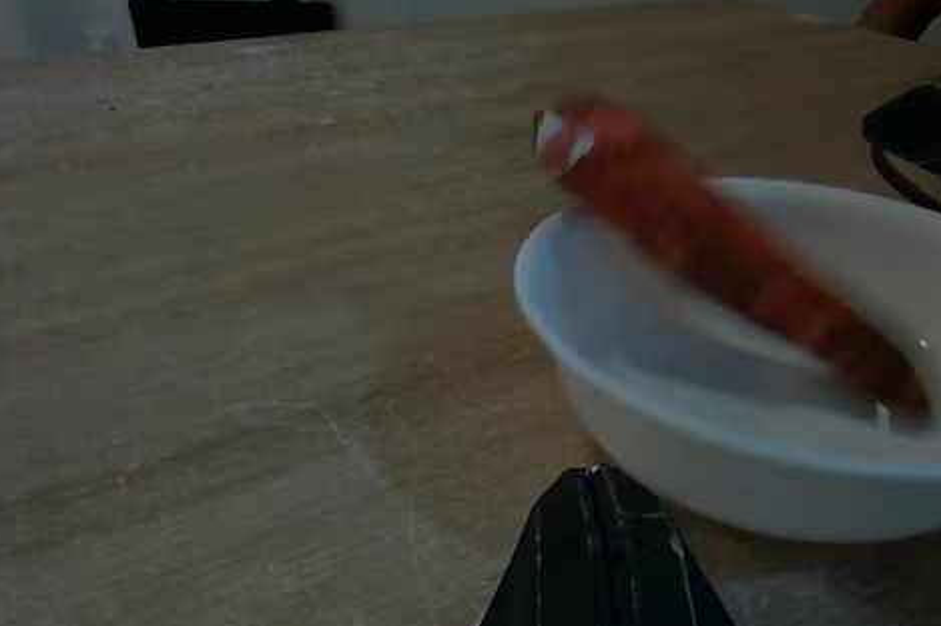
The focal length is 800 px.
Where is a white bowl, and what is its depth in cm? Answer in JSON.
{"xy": [590, 293], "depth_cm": 25.4}
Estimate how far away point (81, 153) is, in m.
0.413
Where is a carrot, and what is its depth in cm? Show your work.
Position in the image: (631, 177)
Endpoints: (550, 112), (928, 414)
Size in the image = √((928 − 550)² + (414 − 112)²) = 484 px
Physical size ≈ 14.6 cm
Distance = focal length × physical size / size in the image = 800 × 14.6 / 484 = 24.1 cm
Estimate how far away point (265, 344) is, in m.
0.271
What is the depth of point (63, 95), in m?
0.493
